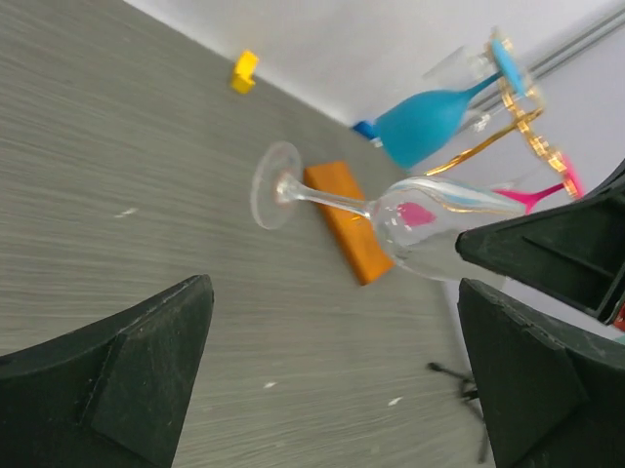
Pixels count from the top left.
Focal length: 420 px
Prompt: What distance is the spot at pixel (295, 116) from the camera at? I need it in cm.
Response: 76.3

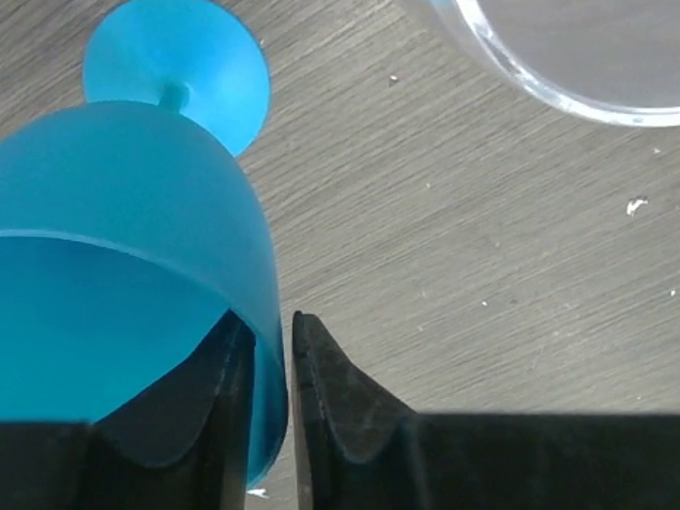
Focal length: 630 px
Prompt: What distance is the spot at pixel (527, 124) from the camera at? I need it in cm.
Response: 27.1

